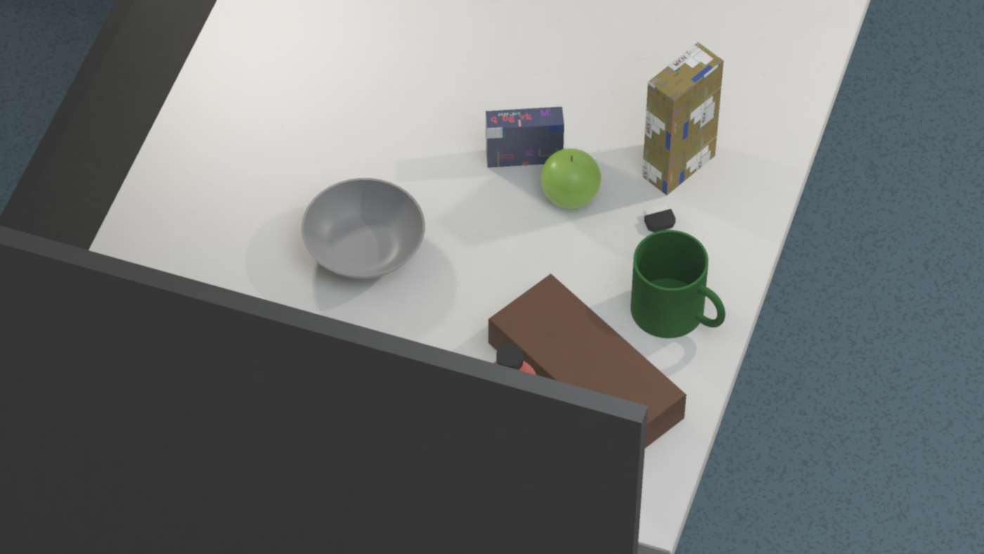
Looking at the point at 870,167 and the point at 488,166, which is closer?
the point at 488,166

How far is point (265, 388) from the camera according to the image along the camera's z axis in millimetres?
3113

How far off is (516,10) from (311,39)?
26.1 cm

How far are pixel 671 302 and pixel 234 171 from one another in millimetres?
577

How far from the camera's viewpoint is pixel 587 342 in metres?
3.63

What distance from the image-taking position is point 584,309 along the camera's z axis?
3.66 m

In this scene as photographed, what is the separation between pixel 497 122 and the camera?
379.1 cm

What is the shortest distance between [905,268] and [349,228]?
1289 mm

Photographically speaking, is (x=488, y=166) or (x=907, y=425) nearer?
(x=488, y=166)

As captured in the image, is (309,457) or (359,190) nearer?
(309,457)

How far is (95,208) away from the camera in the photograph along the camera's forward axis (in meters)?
3.76

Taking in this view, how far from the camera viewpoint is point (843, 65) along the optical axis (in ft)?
12.94

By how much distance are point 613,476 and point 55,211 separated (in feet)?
2.92

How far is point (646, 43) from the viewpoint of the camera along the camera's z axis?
3963mm

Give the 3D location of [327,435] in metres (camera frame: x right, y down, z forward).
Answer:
(-0.163, 0.156, 3.144)

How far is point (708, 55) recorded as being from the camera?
3716 millimetres

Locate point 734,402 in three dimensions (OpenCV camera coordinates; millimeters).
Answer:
(354, 184, 4660)
